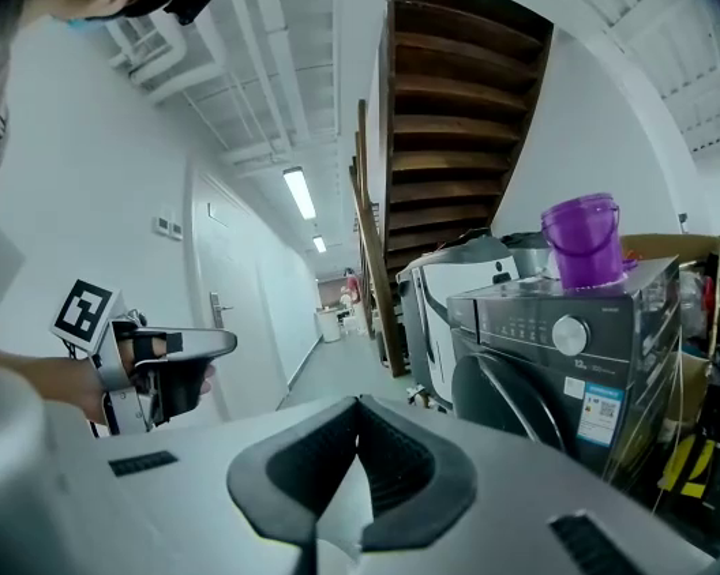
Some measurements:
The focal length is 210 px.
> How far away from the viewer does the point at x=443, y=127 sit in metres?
1.18
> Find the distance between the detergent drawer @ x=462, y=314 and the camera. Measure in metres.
0.60
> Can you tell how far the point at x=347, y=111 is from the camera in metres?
1.36
